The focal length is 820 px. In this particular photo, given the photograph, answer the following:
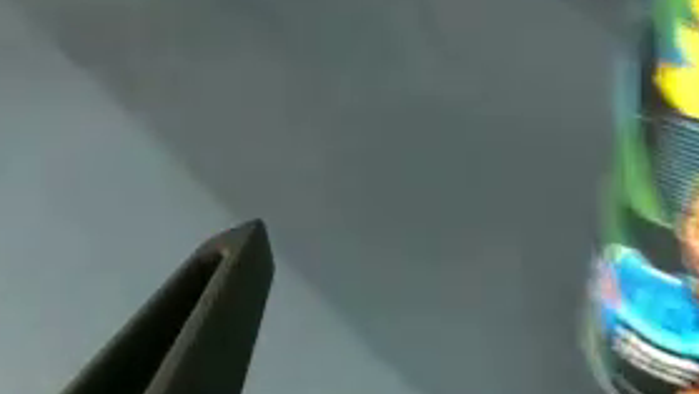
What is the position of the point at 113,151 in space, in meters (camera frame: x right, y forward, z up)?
(-0.076, 0.304, 0.014)

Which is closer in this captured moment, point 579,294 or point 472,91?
point 579,294

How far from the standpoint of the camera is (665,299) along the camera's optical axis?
169 mm

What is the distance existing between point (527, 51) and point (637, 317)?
0.152m

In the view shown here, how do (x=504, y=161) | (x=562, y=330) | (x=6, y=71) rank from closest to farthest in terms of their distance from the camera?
1. (x=562, y=330)
2. (x=504, y=161)
3. (x=6, y=71)

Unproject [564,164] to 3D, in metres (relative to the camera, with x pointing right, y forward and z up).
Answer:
(0.073, 0.276, 0.011)

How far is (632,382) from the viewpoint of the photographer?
208 mm

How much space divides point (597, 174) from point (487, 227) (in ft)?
0.141

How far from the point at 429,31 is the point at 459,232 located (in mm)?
95

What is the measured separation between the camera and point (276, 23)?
0.337 m

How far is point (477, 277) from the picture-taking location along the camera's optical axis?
252 millimetres

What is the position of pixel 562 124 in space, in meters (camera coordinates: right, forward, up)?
(0.075, 0.286, 0.026)

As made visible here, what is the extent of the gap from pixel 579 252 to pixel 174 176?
136 mm

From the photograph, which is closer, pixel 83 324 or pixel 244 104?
pixel 83 324

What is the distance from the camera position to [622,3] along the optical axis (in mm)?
296

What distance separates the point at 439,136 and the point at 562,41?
0.066 m

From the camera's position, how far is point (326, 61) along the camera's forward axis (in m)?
0.321

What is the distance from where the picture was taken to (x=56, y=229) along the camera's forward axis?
285 millimetres

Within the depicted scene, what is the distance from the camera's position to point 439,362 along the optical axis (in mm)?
236

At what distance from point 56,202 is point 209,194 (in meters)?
0.048

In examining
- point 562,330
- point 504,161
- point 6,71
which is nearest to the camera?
point 562,330

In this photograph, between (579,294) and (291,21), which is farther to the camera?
(291,21)

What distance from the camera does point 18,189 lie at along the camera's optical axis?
11.71 inches
